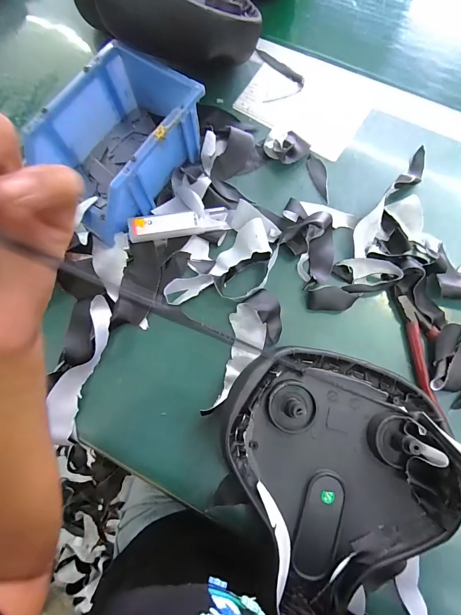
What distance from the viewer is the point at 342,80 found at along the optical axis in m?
0.40

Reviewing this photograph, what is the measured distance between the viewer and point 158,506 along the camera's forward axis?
1.356 ft

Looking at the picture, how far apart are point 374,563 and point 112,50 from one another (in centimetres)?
52.4

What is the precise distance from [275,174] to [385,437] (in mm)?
299

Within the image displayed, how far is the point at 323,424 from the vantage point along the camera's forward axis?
26.2 centimetres

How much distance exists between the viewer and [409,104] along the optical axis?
392mm

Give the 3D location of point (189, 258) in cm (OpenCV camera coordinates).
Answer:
(-4.5, -5.4, 34.3)

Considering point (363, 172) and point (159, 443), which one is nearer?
point (159, 443)

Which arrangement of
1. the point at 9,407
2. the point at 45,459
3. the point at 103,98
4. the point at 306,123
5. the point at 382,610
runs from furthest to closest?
the point at 306,123 → the point at 103,98 → the point at 382,610 → the point at 45,459 → the point at 9,407

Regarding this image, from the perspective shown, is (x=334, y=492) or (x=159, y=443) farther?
(x=159, y=443)

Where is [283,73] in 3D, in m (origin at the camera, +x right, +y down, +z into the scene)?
(0.069, -0.308, 0.412)

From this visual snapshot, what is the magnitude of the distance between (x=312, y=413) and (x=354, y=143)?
326 millimetres

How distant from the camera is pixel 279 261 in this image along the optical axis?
0.34 meters

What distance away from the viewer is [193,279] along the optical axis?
33.0 centimetres

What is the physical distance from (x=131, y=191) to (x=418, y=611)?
451mm

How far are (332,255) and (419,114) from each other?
227mm

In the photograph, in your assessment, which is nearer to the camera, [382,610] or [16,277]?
[16,277]

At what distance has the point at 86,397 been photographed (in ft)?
1.03

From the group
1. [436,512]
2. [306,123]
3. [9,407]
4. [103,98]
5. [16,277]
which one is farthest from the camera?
[306,123]

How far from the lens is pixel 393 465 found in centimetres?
24.6

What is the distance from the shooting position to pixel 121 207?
1.032 ft

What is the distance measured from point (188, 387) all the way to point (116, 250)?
0.17m

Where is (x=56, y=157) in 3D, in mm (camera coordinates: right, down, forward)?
(-191, -164, 344)
